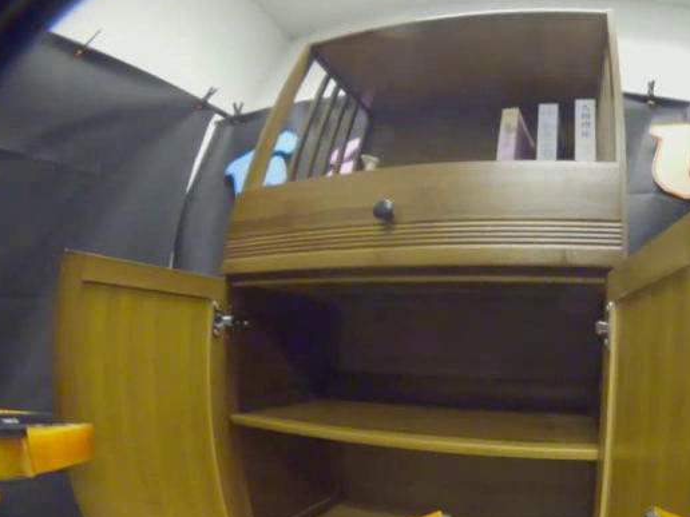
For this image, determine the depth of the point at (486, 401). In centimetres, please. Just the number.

71

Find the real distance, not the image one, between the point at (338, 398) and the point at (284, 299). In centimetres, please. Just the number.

22

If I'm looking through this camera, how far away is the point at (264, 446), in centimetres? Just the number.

63

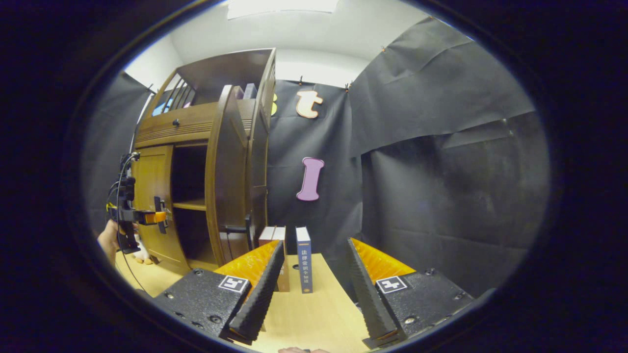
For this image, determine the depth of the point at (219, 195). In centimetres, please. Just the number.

16

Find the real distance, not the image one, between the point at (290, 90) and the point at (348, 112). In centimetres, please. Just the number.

50

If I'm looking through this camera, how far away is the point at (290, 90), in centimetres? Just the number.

104

